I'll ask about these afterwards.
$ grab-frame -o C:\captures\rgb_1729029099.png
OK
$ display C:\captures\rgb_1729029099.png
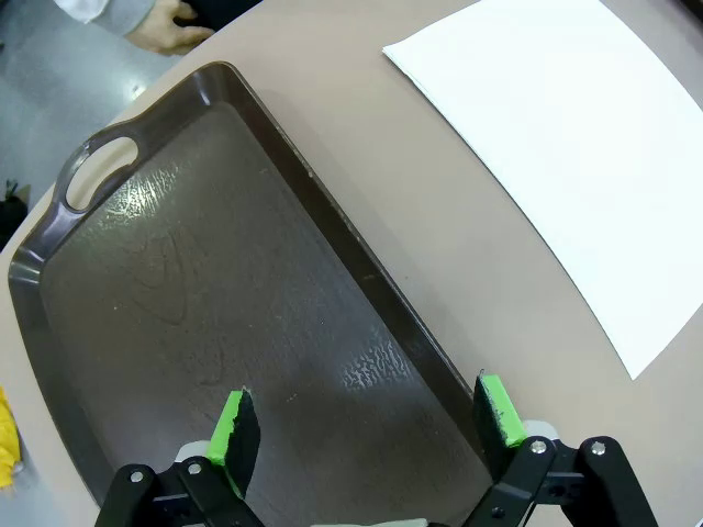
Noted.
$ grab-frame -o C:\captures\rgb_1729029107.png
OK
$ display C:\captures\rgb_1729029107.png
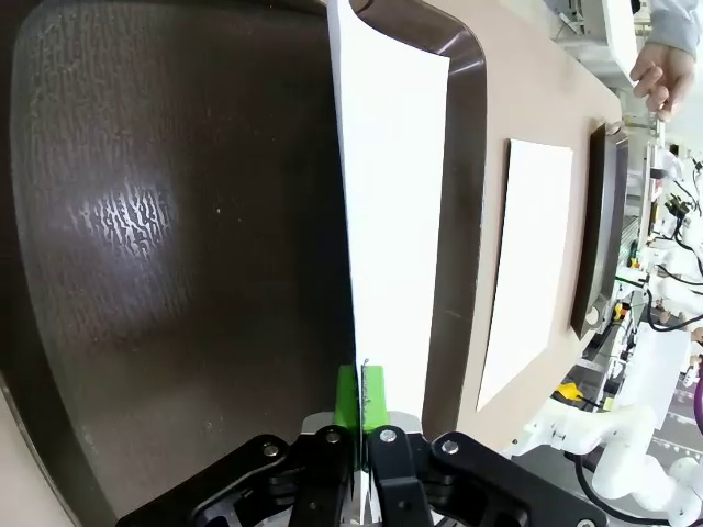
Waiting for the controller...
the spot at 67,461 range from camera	12 cm.
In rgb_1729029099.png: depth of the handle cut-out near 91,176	29 cm.
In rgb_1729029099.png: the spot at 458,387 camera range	21 cm.
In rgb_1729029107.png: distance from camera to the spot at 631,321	203 cm.
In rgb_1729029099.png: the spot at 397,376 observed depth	24 cm.
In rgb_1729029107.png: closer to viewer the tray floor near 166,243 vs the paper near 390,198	The tray floor.
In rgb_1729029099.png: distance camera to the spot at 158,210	28 cm.
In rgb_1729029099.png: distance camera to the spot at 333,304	25 cm.
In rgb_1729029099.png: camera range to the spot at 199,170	28 cm.
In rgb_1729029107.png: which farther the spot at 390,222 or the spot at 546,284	The spot at 546,284.
